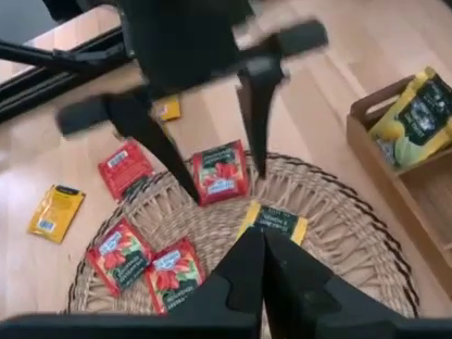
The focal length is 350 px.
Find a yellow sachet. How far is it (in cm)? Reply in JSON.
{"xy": [60, 203], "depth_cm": 48.8}
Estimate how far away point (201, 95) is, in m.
0.506
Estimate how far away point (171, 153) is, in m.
0.253
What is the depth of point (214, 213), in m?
0.413
